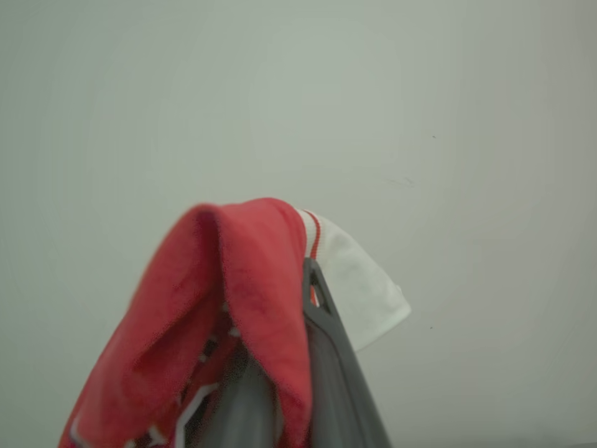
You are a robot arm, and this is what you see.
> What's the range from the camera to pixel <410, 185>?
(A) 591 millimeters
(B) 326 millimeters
A
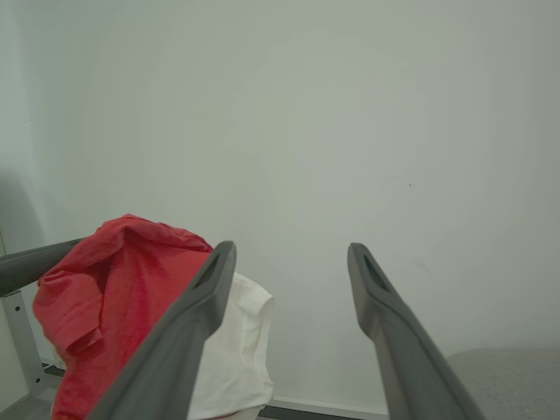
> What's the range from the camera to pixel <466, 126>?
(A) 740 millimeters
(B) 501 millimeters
B
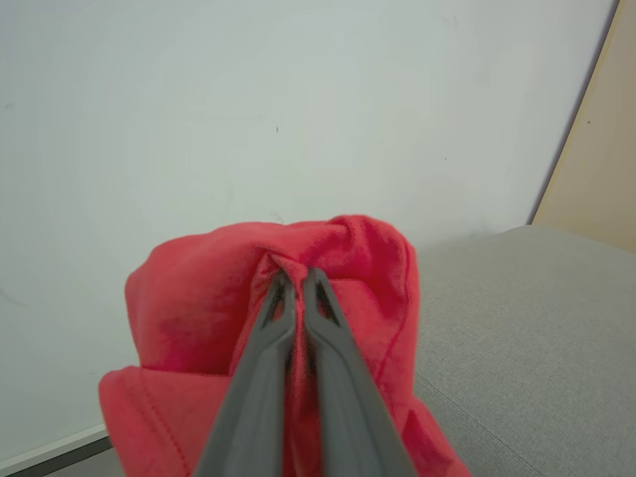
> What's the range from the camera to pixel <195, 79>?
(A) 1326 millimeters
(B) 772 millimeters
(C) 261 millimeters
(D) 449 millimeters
D
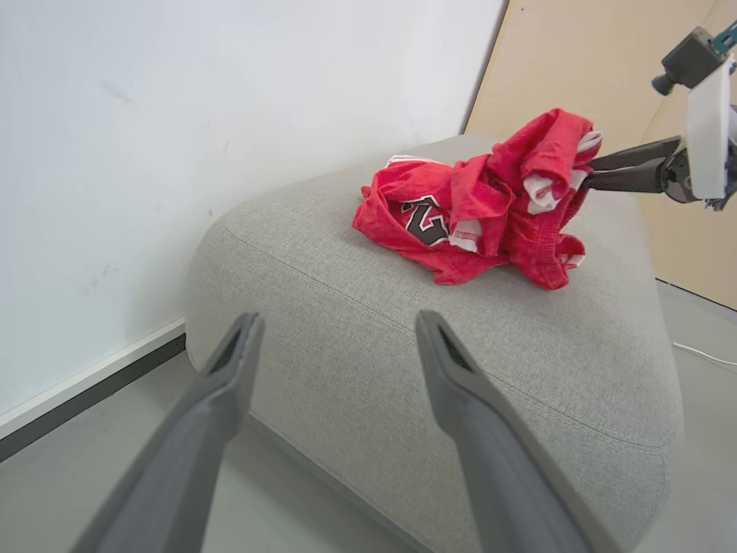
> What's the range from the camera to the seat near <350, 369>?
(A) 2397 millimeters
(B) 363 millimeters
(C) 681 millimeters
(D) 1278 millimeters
B
